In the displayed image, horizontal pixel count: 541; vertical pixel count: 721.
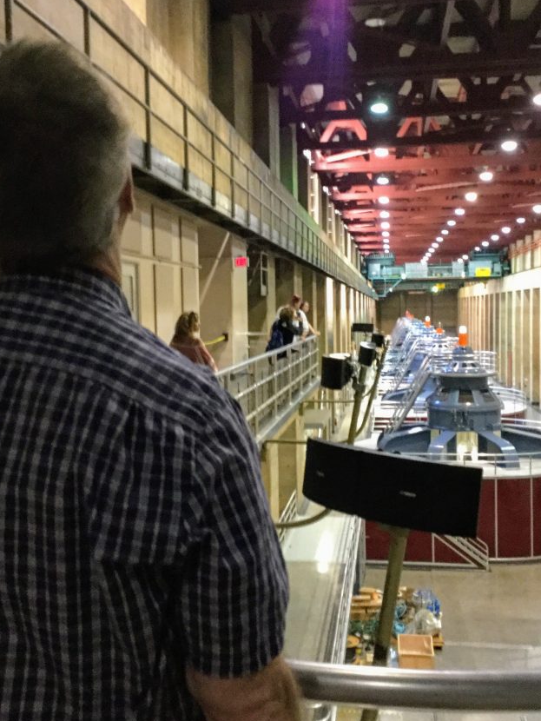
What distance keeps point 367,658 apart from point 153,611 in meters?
8.45

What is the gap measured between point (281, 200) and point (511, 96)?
5.60 metres

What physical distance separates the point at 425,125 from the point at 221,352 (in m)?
10.1

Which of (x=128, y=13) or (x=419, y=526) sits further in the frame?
(x=128, y=13)

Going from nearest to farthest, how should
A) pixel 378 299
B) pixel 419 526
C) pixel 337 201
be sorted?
pixel 419 526 < pixel 337 201 < pixel 378 299

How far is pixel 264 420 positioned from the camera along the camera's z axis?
31.1ft

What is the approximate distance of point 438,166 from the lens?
18567 mm

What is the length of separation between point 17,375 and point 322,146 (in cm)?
1831

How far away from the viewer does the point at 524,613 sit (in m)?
10.6

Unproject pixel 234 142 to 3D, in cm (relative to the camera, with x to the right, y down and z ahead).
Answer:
(-58, -348, 1044)

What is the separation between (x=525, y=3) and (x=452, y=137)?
4.04 m

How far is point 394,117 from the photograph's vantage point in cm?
1497

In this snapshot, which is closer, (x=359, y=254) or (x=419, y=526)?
(x=419, y=526)

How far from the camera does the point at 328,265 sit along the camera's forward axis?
22691 millimetres

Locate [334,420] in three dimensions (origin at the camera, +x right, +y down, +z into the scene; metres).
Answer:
(1.69, 1.59, 17.31)

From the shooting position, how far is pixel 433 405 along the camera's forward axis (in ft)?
48.7

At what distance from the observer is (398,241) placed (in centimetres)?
4052

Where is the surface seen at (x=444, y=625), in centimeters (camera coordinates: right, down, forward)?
(271, 414, 1024)

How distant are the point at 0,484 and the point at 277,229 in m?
12.7

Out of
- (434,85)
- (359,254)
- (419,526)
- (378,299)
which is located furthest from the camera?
(378,299)

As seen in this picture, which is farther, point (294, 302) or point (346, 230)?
point (346, 230)

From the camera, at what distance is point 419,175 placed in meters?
21.3

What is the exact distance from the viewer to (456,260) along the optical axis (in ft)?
162
